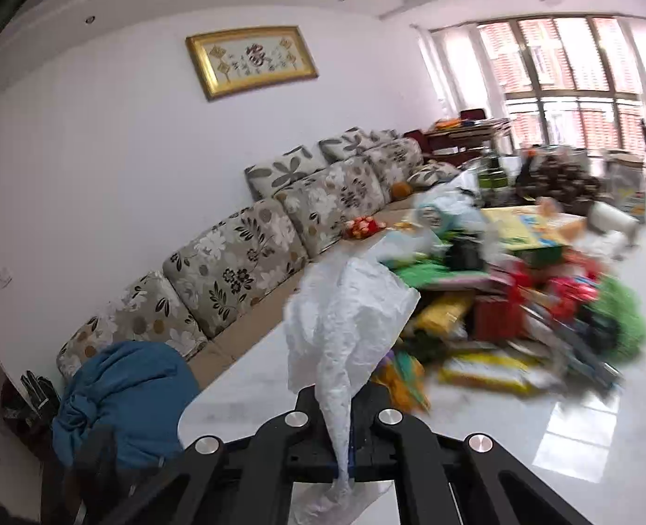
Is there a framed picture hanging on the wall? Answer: Yes, there is.
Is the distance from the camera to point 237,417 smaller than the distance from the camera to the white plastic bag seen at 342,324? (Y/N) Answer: N
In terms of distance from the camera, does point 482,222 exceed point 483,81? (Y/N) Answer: N
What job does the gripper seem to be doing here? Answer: Picking up a plastic bag.
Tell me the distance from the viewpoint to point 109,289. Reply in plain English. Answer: The camera is separated from point 109,289 by 3.9 ft.
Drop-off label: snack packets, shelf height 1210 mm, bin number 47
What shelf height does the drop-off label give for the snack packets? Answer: The label gives a shelf height of 1210 mm.
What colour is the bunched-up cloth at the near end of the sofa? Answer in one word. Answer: Blue
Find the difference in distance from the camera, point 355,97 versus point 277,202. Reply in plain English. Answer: Point 355,97 is farther from the camera than point 277,202 by 1.8 ft.
